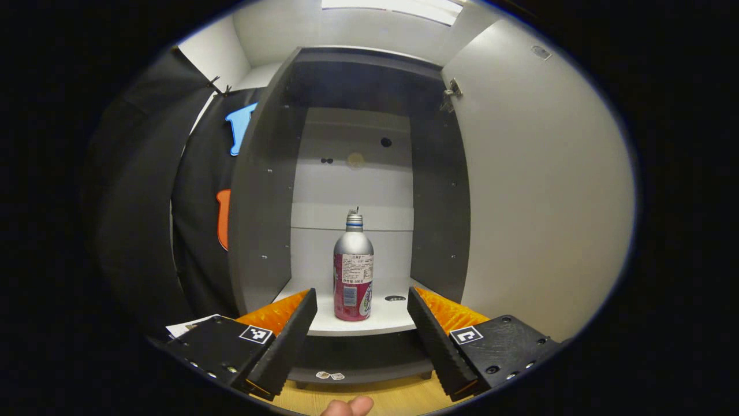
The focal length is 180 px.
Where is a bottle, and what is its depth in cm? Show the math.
Position in the image: (353, 249)
Edges: (333, 264), (373, 264)
Span in pixels = 373 - 333 = 40 px
Real span ≈ 5.6 cm
Depth = focal length · real span / span in pixels = 180 · 5.6 / 40 = 25.2 cm
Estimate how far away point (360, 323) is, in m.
0.236
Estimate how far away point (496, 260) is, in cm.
19.9
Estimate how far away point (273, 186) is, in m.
0.308
